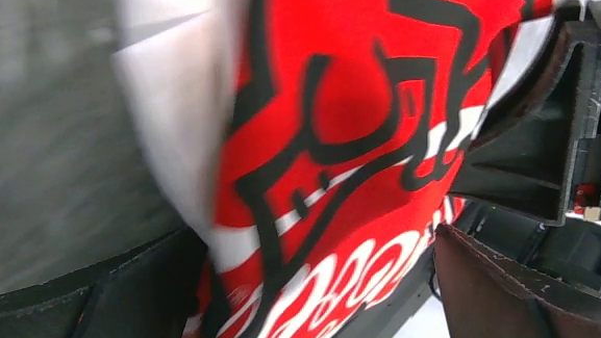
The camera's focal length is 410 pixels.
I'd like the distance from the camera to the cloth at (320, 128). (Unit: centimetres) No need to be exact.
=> 11
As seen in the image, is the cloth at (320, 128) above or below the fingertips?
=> above
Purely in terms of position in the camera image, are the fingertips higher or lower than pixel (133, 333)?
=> higher
